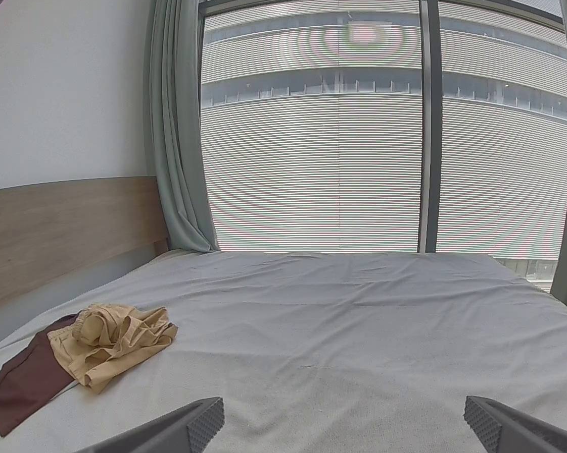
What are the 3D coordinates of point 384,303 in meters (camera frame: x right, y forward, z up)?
(0.310, 0.747, -0.237)

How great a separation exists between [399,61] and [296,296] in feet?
4.853

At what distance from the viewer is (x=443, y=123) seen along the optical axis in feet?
4.095

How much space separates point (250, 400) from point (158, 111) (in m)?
1.632

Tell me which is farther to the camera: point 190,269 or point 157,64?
point 157,64

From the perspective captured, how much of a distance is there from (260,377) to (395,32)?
1.879 meters

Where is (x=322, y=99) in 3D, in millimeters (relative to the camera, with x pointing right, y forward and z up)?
(204, 1487, 758)

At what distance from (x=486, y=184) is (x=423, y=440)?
146.6 centimetres

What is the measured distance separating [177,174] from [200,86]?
602 millimetres

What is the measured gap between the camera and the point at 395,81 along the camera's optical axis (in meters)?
1.385

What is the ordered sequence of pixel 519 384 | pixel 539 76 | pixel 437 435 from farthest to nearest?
pixel 539 76 > pixel 519 384 > pixel 437 435

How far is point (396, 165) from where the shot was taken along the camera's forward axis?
1450 mm

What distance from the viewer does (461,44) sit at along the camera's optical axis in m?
1.170

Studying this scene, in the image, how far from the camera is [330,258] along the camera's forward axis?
4.344ft

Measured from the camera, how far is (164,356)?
57.3cm

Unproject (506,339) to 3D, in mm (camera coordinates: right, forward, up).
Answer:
(539, 450, -267)

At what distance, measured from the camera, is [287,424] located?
13.80 inches

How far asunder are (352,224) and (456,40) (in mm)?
1313

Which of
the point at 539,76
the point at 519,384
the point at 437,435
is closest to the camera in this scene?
the point at 437,435

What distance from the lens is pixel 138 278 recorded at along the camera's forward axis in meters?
1.166

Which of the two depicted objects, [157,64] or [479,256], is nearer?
[479,256]

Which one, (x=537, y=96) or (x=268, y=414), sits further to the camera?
(x=537, y=96)

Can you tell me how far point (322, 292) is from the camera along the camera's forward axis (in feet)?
2.892
